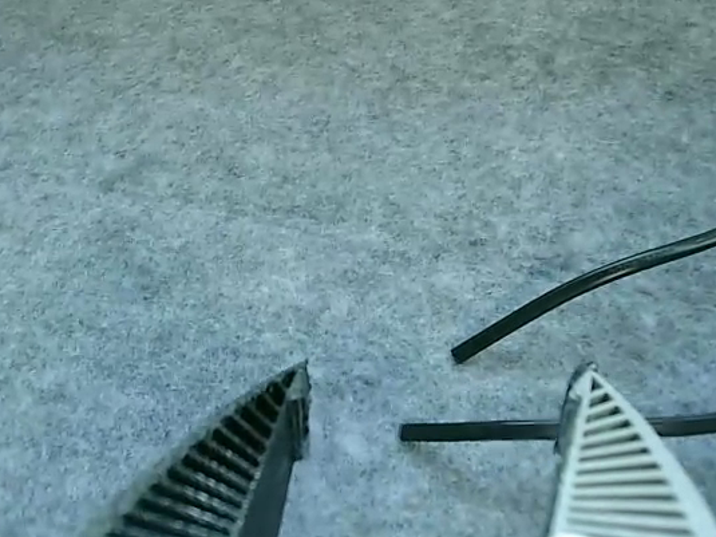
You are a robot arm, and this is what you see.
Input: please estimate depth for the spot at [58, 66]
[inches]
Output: 12.0 inches
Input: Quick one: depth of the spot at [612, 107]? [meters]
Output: 0.258 meters
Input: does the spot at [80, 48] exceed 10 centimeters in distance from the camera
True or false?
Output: true
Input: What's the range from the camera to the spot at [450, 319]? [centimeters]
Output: 21.0 centimeters
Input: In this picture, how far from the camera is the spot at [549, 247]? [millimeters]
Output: 222 millimeters
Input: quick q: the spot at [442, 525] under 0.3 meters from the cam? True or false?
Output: true
